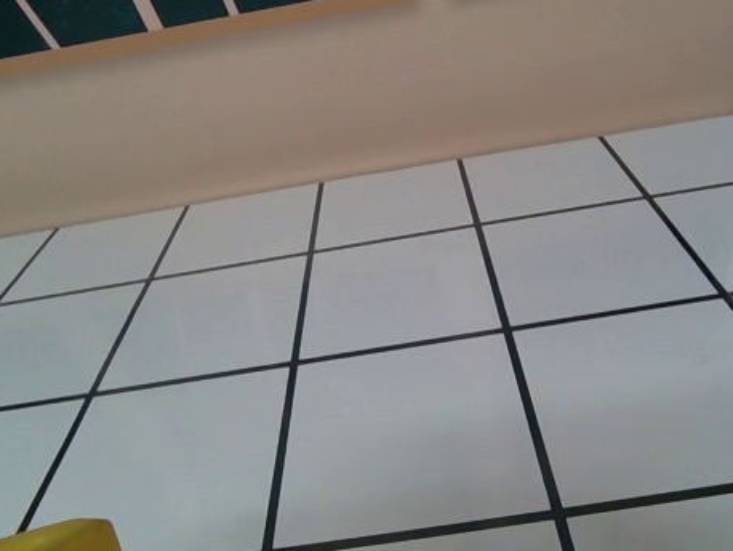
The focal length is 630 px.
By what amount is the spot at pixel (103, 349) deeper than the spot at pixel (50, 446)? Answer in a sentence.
The depth offset of the spot at pixel (103, 349) relative to the spot at pixel (50, 446) is 56mm.
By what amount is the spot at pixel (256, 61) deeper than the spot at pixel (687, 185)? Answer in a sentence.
The depth offset of the spot at pixel (256, 61) relative to the spot at pixel (687, 185) is 91mm.
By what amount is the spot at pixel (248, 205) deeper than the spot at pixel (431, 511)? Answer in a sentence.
The depth offset of the spot at pixel (248, 205) relative to the spot at pixel (431, 511) is 242mm.
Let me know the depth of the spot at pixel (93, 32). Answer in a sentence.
The z-distance from the camera to the spot at pixel (93, 32) is 454mm.
